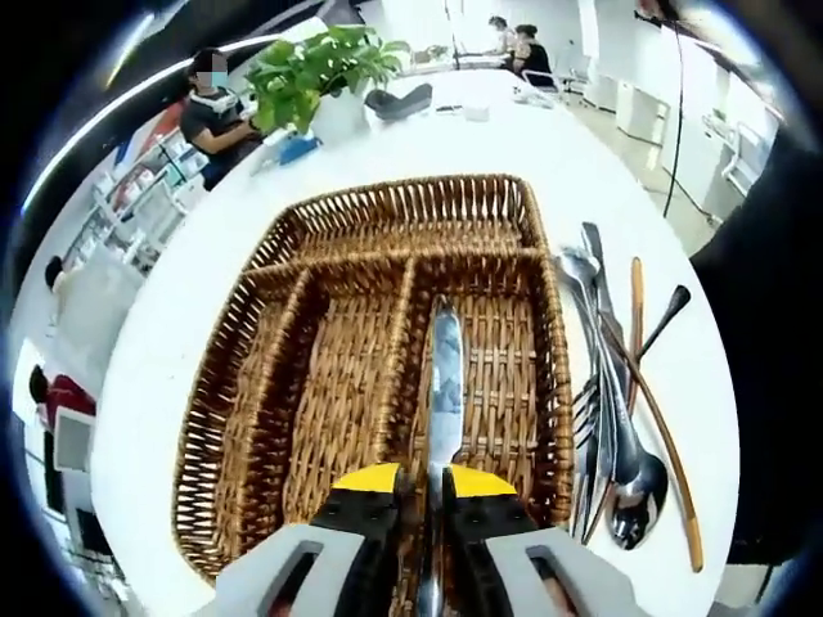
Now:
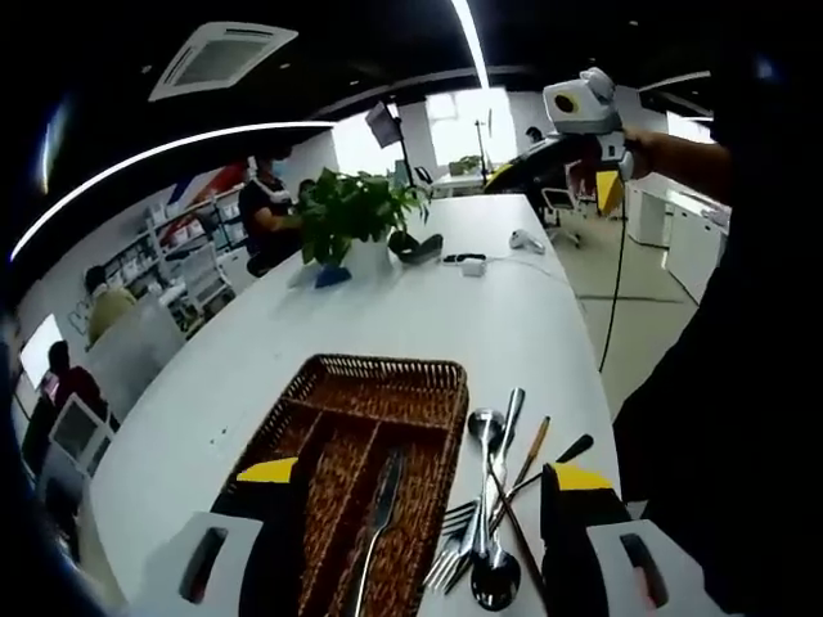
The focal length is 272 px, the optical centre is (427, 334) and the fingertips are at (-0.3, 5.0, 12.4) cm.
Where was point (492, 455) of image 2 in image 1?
[593, 298]
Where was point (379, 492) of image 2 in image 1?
[432, 388]
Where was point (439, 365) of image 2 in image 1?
[482, 180]
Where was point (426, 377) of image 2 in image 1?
[464, 200]
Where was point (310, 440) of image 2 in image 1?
[293, 318]
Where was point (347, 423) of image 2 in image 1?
[351, 280]
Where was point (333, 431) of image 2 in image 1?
[328, 303]
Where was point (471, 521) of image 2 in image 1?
[600, 413]
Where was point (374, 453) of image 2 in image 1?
[411, 317]
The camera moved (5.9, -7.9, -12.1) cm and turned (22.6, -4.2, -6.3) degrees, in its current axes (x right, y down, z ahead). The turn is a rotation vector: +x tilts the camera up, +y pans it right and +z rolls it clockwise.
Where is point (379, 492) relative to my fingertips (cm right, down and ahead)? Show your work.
Match in image 1: (432, 388)
Lens distortion: too large to triangulate
Depth: about 26.0 cm
Right of the camera: about -5.2 cm
Down from the camera: about 17.4 cm
Offset = (right, down, depth) - fingertips = (-5.2, 17.4, 26.0) - (-0.3, 5.0, 12.4) = (-4.9, 12.4, 13.6) cm
Between the fingers? no
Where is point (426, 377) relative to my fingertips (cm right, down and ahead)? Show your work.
Match in image 1: (464, 200)
Lens distortion: small
Corrected for the turn = (464, 200) rotated by (-22.6, 4.2, 6.3) degrees = (488, 321)
Parallax in x = 488 - 426 = 62 px
Pixels from centre = 488 - 427 = 61 px
Depth = (focal length * move right - pixels from centre * move ahead) / parallax = (272 * 5.9 - 61 * (-12.1)) / 62 = (1604.8 - (-738.1)) / 62 = 2342.9 / 62 = 37.8 cm
Right of the camera = (x - centre x) * depth / focal length = (426 - 427) * 37.8 / 272 = -0.1 cm
Down from the camera = (y - centre y) * depth / focal length = (377 - 334) * 37.8 / 272 = 6.0 cm
Offset = (right, down, depth) - fingertips = (-0.1, 6.0, 37.8) - (-0.3, 5.0, 12.4) = (0.2, 1.0, 25.4) cm
Between the fingers? no
